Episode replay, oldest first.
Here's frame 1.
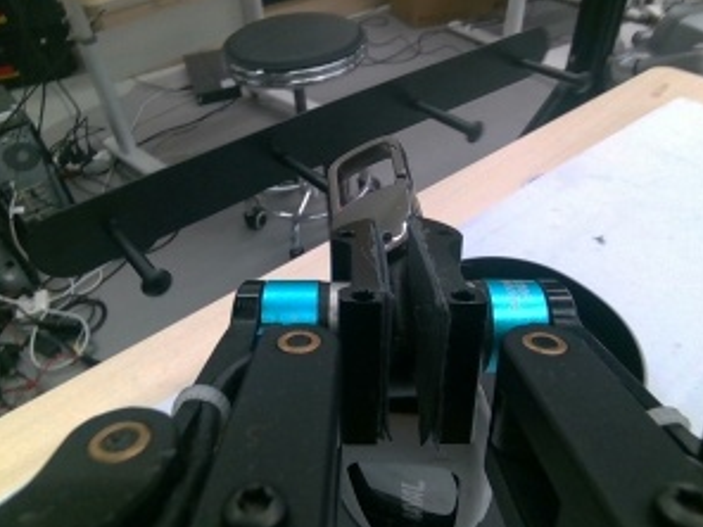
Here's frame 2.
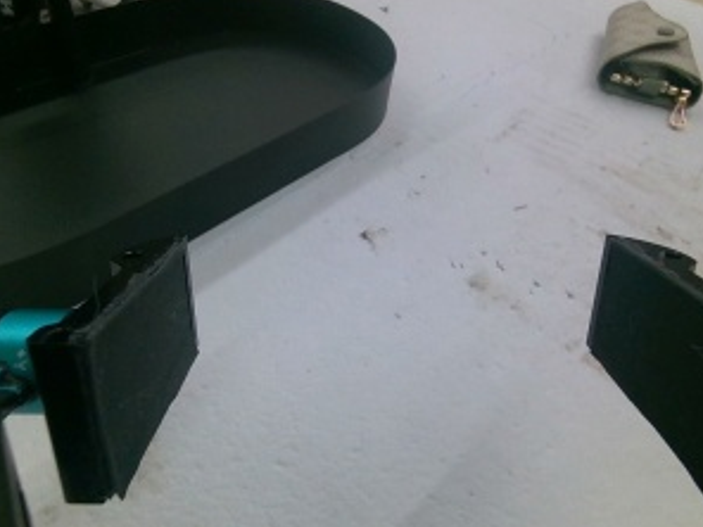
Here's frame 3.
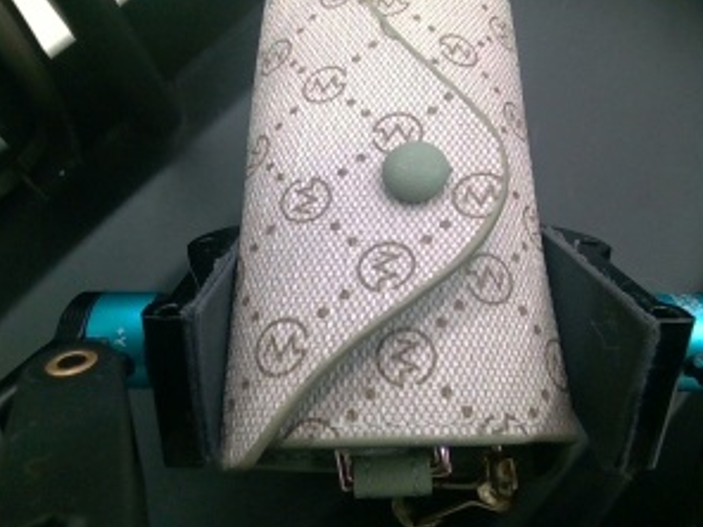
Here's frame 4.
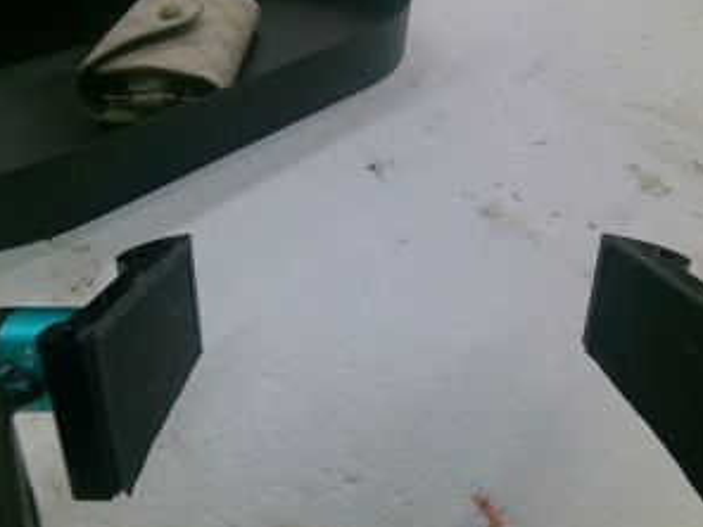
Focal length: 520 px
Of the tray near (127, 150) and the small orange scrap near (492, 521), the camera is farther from the tray.
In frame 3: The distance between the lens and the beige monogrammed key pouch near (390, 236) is 2.7 inches.
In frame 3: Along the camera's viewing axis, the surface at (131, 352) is 2.8 inches out.
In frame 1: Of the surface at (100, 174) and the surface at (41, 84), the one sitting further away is the surface at (41, 84).
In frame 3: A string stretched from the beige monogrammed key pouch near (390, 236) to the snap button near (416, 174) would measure 0.4 inches.
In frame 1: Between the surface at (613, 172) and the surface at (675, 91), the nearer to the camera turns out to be the surface at (613, 172).
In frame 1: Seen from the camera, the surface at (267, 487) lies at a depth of 1.9 inches.
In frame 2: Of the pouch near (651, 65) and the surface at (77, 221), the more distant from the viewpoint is the pouch near (651, 65).
